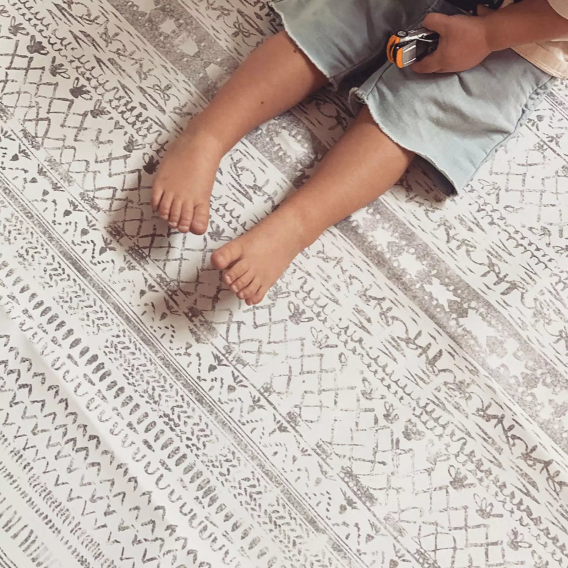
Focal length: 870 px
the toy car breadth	1.2 inches.
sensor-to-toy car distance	33.2 inches.
